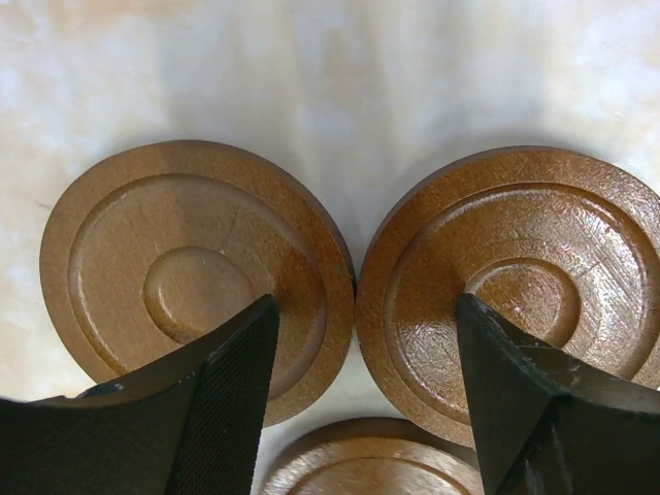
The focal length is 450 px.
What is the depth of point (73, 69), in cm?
13.9
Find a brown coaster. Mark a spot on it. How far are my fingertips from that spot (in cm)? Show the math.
Where the fingertips would meet: pixel (366, 305), depth ≈ 14.9 cm
Brown coaster: pixel (190, 231), depth ≈ 14.7 cm
Ahead = object depth − fingertip depth = 14.7 − 14.9 = -0.2 cm
Right of the fingertips ≈ -5.8 cm
Down from the fingertips ≈ -2.5 cm
Straight-line distance = √(ahead² + right² + down²) = √((-0.2)² + (-5.8)² + (-2.5)²) = 6.3 cm
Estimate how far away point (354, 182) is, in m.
0.146
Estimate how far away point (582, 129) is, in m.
0.136
